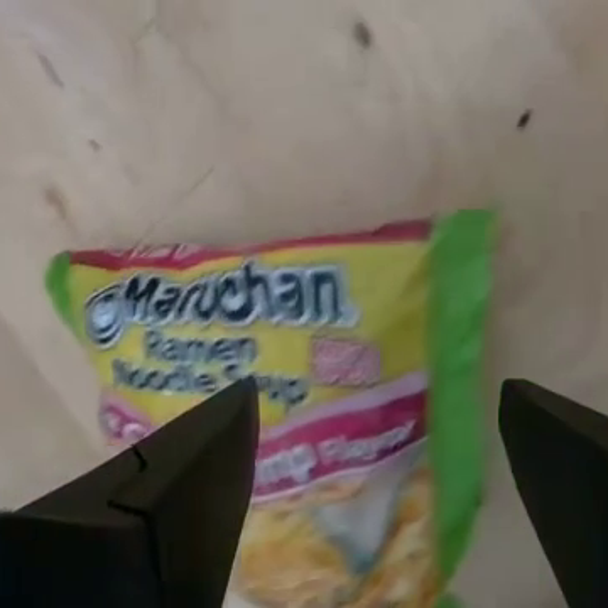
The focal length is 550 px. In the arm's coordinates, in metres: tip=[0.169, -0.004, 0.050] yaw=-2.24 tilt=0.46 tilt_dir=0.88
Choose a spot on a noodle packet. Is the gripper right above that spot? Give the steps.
Noodle packet: at (287, 414)
Going straight down, the gripper lands at: (406, 366)
Gap right in the image ≈ -0.028 m
Gap up in the image ≈ -0.017 m
Image right, in the arm's axes = (cos(yaw), sin(yaw)) = (cos(-2.24), sin(-2.24)) = (-0.620, -0.784)
Image up, in the arm's axes = (-sin(yaw), cos(yaw)) = (0.784, -0.620)
Move = gap right · image right + gap up · image up = -0.028 · (-0.620, -0.784) + (-0.017) · (0.784, -0.620) = (0.004, 0.032) m
Target = tip + move = (0.169, -0.004) + (0.004, 0.032) = (0.173, 0.028) m
Distance to move = √(0.004² + 0.032²) = 0.032 m
Lined up (within 0.02 m)? 0.032 ≥ 0.02, so no
